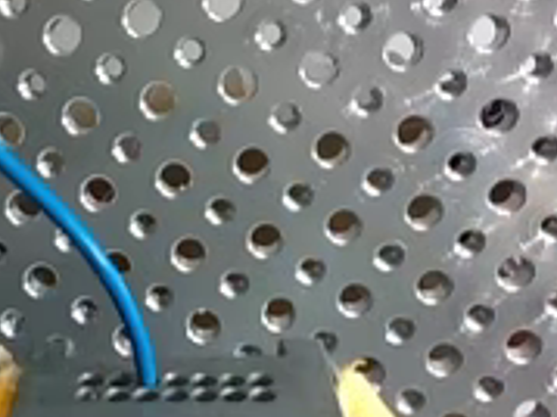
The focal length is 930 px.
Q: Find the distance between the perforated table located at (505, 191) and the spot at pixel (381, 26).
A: 53mm
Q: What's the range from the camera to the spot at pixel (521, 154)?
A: 243mm
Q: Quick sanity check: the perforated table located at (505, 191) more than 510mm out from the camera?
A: No
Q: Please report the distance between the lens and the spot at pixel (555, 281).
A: 250mm
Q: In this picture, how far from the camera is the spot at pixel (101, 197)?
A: 244mm
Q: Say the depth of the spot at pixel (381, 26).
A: 235mm
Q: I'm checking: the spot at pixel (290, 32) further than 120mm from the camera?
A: Yes
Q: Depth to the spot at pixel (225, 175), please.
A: 239mm
